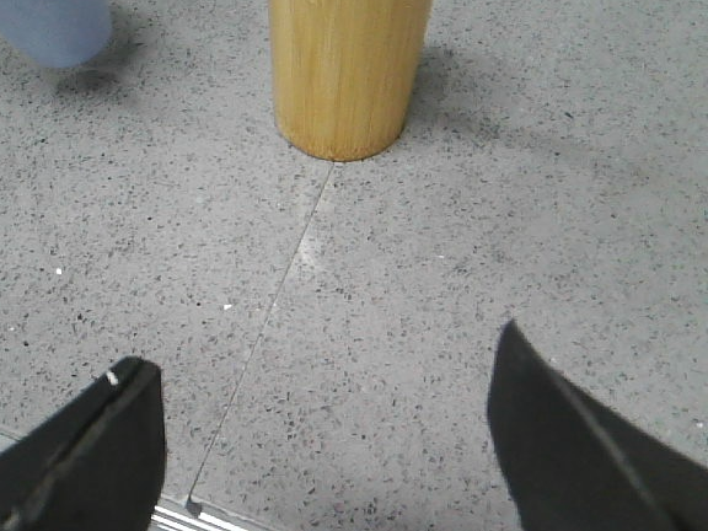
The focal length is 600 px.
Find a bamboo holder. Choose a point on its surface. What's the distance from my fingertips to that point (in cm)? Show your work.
Where the fingertips would meet: pixel (326, 396), depth ≈ 11.7 cm
Bamboo holder: pixel (348, 10), depth ≈ 26.5 cm
Ahead = object depth − fingertip depth = 26.5 − 11.7 = 14.8 cm
Right of the fingertips ≈ 1.3 cm
Down from the fingertips ≈ -12.8 cm
Straight-line distance = √(ahead² + right² + down²) = √(14.8² + 1.3² + (-12.8)²) = 19.6 cm
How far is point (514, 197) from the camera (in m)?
0.337
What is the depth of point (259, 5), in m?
0.427
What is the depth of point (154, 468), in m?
0.110
